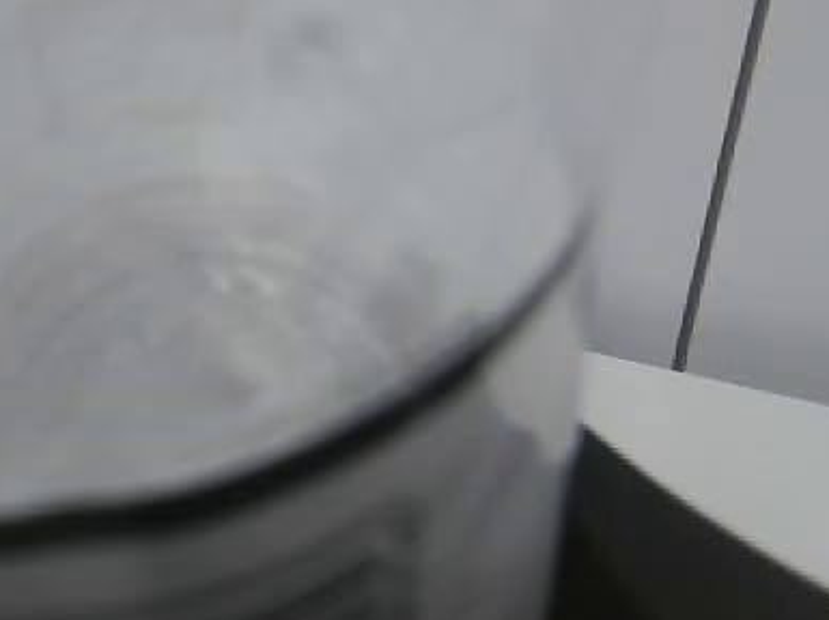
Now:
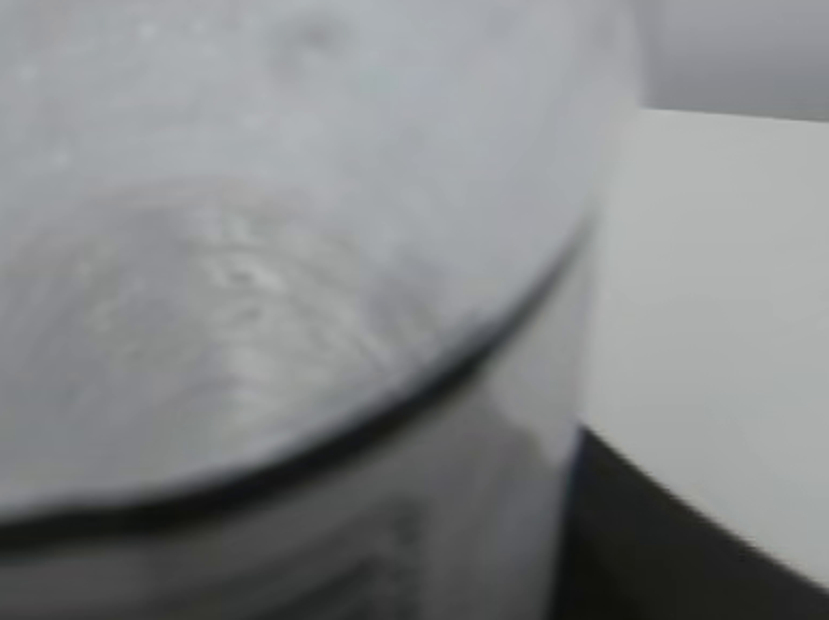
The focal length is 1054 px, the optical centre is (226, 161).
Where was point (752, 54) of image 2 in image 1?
[827, 344]
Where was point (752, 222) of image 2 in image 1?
[824, 520]
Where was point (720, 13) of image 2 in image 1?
[797, 301]
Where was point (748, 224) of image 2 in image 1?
[819, 522]
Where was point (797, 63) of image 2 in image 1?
out of view
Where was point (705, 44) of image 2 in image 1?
[780, 327]
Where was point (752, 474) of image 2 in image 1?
out of view
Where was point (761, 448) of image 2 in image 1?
out of view
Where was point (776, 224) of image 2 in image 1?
out of view
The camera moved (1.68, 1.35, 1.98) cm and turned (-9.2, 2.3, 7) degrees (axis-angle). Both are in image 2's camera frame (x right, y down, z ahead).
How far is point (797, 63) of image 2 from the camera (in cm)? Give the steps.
In image 1: out of view, so can't triangulate
Depth ≈ 34.3 cm
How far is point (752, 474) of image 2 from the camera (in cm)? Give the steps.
In image 1: out of view, so can't triangulate
Depth ≈ 23.2 cm
